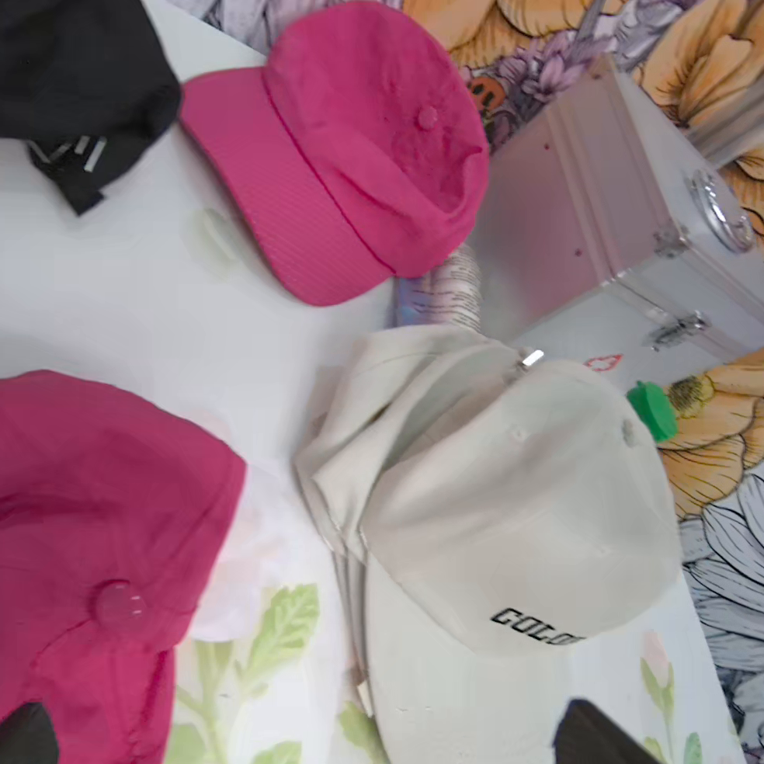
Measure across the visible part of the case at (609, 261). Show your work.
Actual span ~ 27.6 cm
Endpoints: (503, 147), (709, 367)
Apparent span = sqrt((709 - 503)**2 + (367 - 147)**2) = 301 px
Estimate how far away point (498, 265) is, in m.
0.430
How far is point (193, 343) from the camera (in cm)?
28.9
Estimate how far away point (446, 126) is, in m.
0.395
